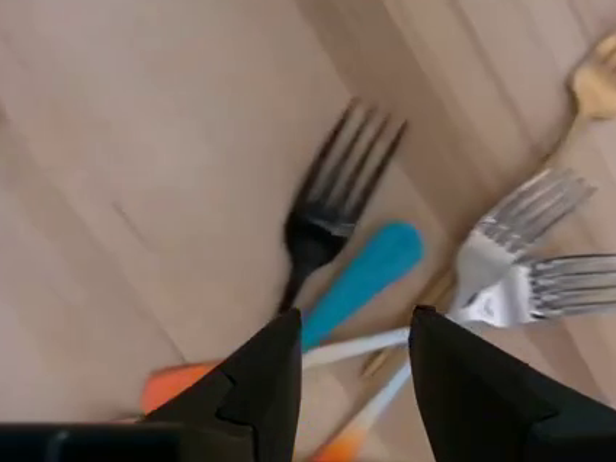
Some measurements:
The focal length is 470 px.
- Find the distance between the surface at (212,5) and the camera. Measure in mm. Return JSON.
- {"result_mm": 173}
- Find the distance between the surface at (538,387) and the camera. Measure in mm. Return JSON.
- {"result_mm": 67}
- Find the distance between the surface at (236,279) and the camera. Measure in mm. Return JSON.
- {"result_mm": 186}
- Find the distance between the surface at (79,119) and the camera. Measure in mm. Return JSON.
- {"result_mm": 175}
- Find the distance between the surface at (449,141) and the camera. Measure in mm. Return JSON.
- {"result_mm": 184}
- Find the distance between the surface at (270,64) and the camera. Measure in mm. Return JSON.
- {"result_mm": 176}
